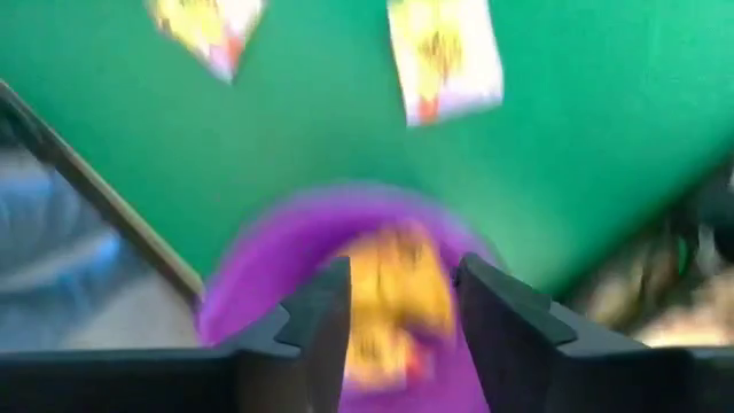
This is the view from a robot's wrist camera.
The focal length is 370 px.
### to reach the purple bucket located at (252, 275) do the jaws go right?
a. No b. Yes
a

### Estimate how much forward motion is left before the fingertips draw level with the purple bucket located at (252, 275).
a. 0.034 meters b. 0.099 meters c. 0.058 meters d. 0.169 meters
b

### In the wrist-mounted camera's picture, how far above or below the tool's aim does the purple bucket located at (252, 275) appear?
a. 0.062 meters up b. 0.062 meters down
b

